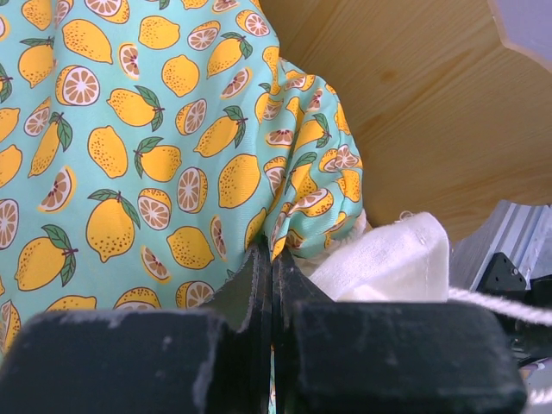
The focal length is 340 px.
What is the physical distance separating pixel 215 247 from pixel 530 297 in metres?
0.455

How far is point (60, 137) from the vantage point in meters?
0.138

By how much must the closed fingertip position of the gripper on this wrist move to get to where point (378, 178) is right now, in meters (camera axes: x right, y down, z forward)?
(0.096, -0.046, 0.160)

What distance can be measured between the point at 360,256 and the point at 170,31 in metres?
0.149

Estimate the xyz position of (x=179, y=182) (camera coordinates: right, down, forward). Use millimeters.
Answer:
(-42, -11, 147)

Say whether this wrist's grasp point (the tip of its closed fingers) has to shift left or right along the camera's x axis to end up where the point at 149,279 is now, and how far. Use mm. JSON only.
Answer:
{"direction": "left", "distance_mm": 45}

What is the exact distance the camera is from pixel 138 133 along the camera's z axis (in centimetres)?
15.4

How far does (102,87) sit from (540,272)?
26.72 inches

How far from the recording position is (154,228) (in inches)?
5.32

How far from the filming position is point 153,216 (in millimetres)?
137

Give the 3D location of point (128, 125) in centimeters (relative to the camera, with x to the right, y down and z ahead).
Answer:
(-6.8, -3.8, 15.3)

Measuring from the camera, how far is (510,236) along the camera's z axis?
553 mm

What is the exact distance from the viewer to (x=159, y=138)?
0.157m

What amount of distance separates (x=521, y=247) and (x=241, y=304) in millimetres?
634

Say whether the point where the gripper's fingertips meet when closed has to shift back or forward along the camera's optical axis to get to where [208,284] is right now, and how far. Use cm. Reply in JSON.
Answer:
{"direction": "back", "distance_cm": 2.1}

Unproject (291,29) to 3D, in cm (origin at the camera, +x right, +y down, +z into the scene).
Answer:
(1.3, -15.1, 28.4)

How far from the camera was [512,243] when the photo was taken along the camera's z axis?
550 millimetres

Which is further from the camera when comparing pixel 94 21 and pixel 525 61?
pixel 525 61

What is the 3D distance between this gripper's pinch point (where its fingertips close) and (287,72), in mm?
87

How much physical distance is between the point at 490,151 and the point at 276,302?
0.215 metres

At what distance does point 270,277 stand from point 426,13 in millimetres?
203

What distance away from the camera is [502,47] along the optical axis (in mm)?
193

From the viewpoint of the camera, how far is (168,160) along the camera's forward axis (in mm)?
153

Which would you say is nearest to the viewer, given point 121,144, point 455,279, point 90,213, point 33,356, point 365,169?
point 33,356

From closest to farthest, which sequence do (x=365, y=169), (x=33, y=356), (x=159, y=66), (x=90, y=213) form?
1. (x=33, y=356)
2. (x=90, y=213)
3. (x=159, y=66)
4. (x=365, y=169)

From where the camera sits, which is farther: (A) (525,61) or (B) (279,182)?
(A) (525,61)

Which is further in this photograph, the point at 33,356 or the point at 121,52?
the point at 121,52
